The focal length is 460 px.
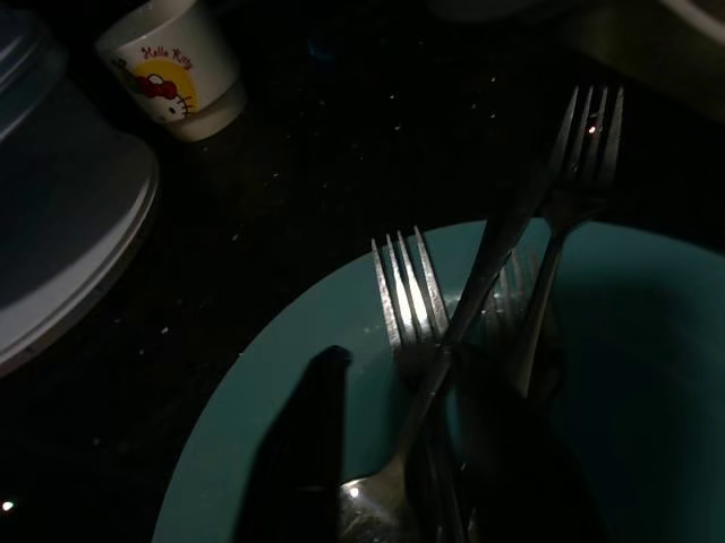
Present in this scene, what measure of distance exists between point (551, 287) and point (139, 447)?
0.175 metres

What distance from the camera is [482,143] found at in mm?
231

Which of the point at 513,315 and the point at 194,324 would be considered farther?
the point at 194,324

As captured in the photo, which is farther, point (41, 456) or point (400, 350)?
point (41, 456)

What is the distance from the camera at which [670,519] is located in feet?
0.379

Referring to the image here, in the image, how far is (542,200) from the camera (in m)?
0.178

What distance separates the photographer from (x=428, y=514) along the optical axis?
0.113m

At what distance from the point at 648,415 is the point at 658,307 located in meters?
0.034

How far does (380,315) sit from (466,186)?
82 millimetres

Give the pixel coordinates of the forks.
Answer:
[568, 171]

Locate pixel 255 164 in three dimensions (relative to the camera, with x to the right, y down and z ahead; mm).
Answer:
(-72, -71, 292)

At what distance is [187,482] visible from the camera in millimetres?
157

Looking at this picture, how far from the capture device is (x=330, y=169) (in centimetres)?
26.1

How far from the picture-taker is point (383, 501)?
0.390ft

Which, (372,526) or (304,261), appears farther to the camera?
(304,261)

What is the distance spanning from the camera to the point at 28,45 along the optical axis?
22.5 centimetres

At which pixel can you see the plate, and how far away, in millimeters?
[647, 373], 136 millimeters

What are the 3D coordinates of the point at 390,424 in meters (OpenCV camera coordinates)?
(0.008, 0.050, 0.154)

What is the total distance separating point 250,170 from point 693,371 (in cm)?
25.0
